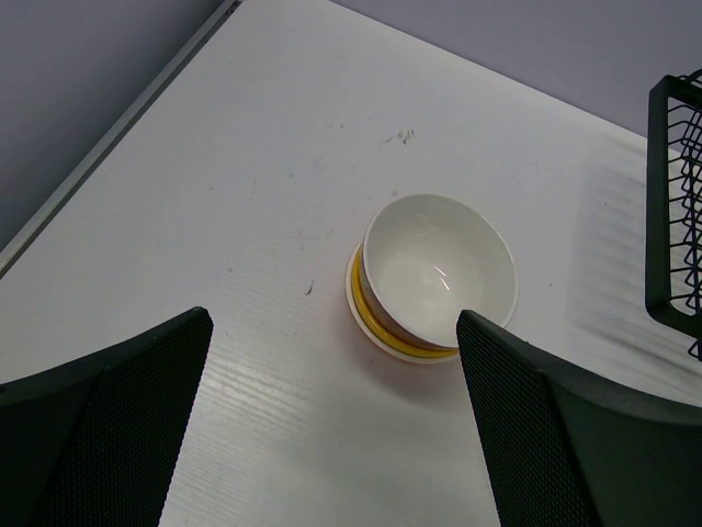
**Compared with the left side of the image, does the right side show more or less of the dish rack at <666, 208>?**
More.

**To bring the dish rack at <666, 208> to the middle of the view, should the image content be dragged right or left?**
Left.

